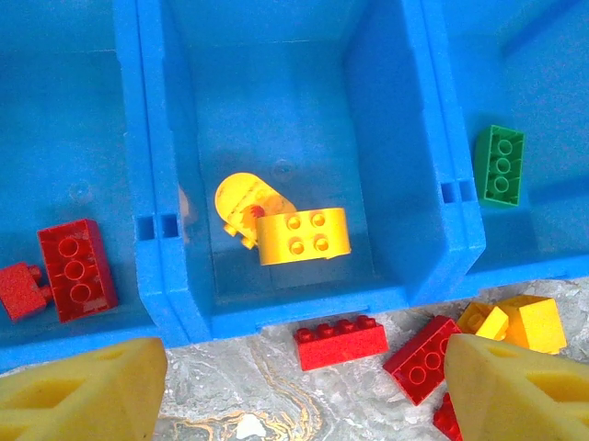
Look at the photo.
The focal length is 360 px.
Operator: Compare the green brick at (x=500, y=165) and the red brick at (x=340, y=342): which one is farther from the gripper's fingertips?
Robot: The green brick.
Operator: To reach the green brick at (x=500, y=165), which way would the bin at (x=396, y=138) need to slide across the image, right or left?
Robot: Right.
Operator: I need the image direction: is the bin at (x=396, y=138) up or down from the red brick at (x=340, y=342) in this shot?
Robot: Up.
Operator: Does a forward translation of 10 cm carry the gripper's fingertips past the point level with the bin at (x=396, y=138)?
Robot: No.
